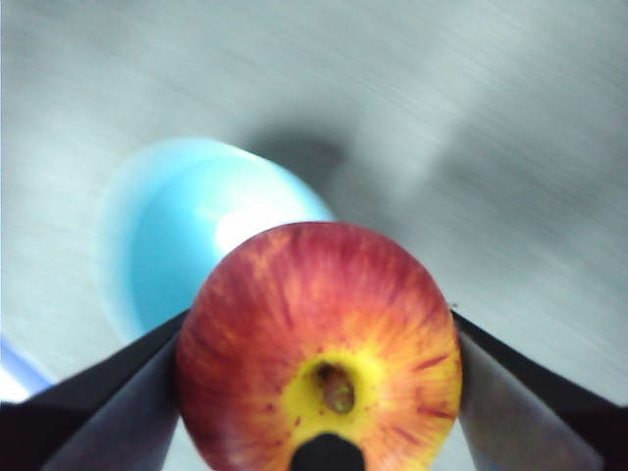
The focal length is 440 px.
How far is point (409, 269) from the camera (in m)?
0.10
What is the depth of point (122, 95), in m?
0.28
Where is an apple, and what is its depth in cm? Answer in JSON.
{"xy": [319, 331], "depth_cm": 9.0}
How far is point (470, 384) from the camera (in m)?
0.11
